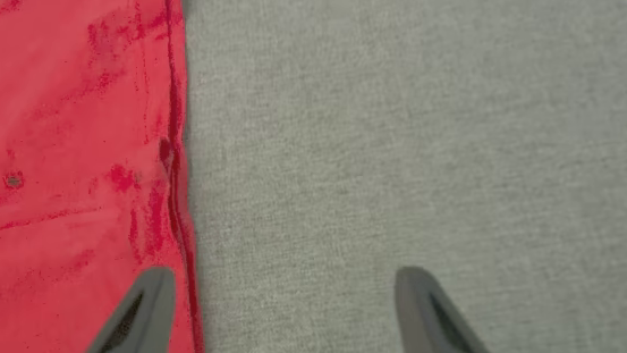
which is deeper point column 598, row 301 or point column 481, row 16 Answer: Point column 481, row 16.
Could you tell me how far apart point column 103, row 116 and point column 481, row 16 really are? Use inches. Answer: Around 6.6in.
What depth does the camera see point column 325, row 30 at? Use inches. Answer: Around 10.2in.
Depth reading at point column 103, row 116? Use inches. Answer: Around 9.7in.
